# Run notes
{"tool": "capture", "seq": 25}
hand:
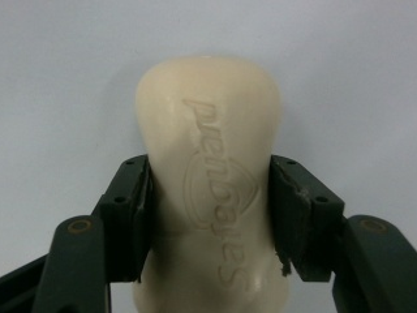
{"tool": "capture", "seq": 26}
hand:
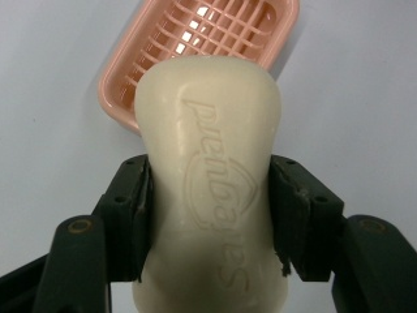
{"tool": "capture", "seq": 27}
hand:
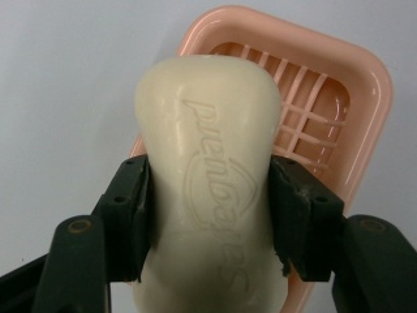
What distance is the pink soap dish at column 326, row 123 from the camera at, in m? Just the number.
0.131
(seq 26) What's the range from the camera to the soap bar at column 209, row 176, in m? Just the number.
0.084
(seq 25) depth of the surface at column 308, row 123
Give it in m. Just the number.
0.131
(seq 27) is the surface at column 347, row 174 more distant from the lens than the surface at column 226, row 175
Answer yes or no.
Yes.
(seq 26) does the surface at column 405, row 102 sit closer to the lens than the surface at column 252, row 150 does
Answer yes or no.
No.
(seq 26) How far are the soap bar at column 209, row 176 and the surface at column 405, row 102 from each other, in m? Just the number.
0.185
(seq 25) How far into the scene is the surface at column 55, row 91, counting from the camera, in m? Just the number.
0.117
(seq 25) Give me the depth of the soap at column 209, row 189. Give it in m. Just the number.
0.084
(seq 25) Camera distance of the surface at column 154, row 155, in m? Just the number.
0.090
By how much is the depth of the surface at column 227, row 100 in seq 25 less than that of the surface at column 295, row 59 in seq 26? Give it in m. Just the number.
0.119
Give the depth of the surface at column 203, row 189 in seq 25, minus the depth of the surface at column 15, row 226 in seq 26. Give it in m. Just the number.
-0.107
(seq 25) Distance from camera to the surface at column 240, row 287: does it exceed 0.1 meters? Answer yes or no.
No.
